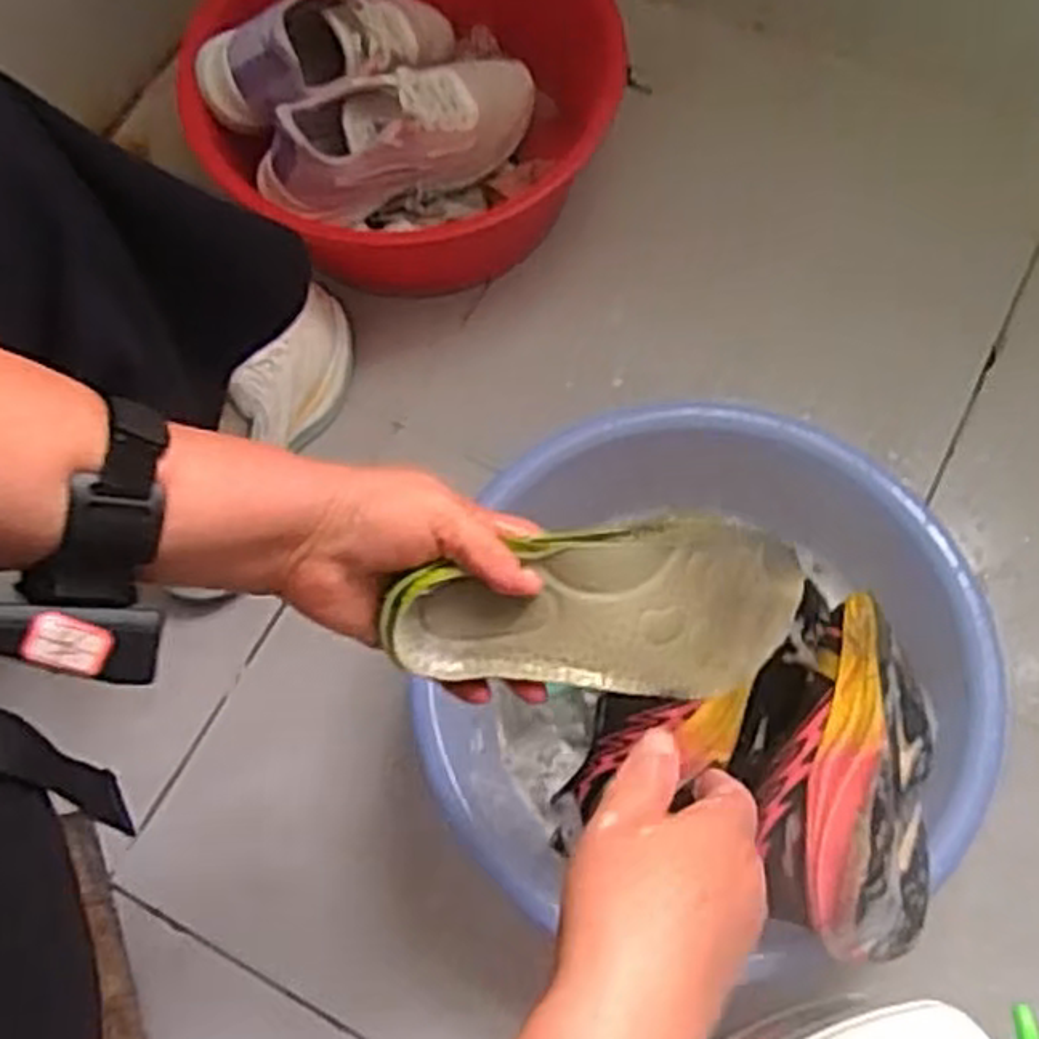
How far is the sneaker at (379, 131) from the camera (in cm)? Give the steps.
Opposite edges: (256, 182), (536, 90)
Actual span parallel to the image plane: about 23.5 cm
Span in pixels = sqrt((536 - 256)^2 + (182 - 90)^2) = 295 px
Focal length: about 1090 px
Distance = focal length * actual span / span in pixels = 1090 * 23.5 / 295 = 86.8 cm
